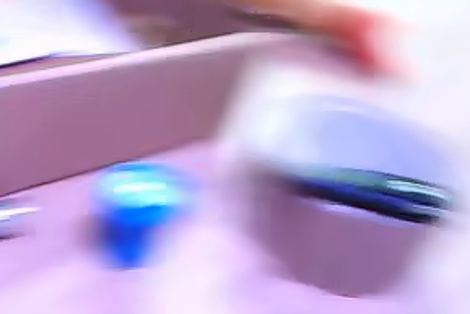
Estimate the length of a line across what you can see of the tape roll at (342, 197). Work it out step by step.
True size ≈ 7.6 cm
Opposite edges: (285, 175), (449, 207)
Size in the image = √((449 − 285)² + (207 − 175)²) = 167 px
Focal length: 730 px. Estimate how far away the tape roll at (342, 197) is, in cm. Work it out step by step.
Depth = focal length × true size ÷ size in the image = 730 × 7.6 ÷ 167 = 33.2 cm
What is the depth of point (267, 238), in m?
0.366
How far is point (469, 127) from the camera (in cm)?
50.2
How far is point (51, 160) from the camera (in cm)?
36.1
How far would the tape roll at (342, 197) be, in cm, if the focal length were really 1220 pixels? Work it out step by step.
Depth = focal length × true size ÷ size in the image = 1220 × 7.6 ÷ 167 = 55.5 cm
